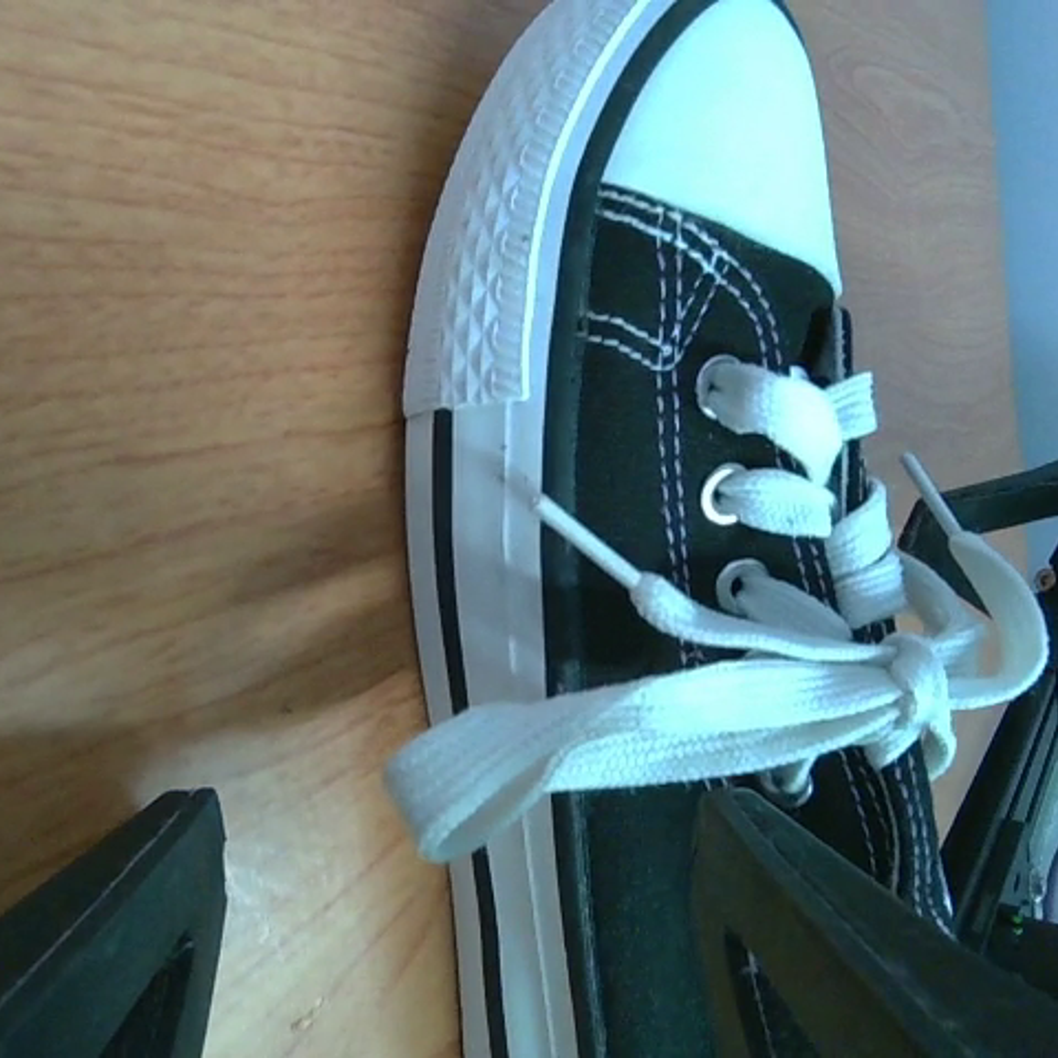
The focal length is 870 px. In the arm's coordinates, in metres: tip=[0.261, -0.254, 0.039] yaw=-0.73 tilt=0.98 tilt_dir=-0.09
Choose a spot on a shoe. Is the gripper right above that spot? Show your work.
Shoe: pixel (739, 534)
Where the gripper would land: (461, 844)
Offset right in the picture ≈ 0.059 m
Offset up in the picture ≈ 0.038 m
Picture right, in the arm's axes = (cos(yaw), sin(yaw)) = (cos(-0.73), sin(-0.73)) = (0.745, -0.667)
Picture up, in the arm's axes = (-sin(yaw), cos(yaw)) = (0.667, 0.745)
Move = offset right · picture right + offset up · picture up = 0.059 · (0.745, -0.667) + 0.038 · (0.667, 0.745) = (0.069, -0.011) m
New position = tip + move = (0.261, -0.254) + (0.069, -0.011) = (0.330, -0.265) m
Distance to move = √(0.069² + (-0.011)²) = 0.070 m
Lined up (within 0.02 m)? 0.070 ≥ 0.02, so no
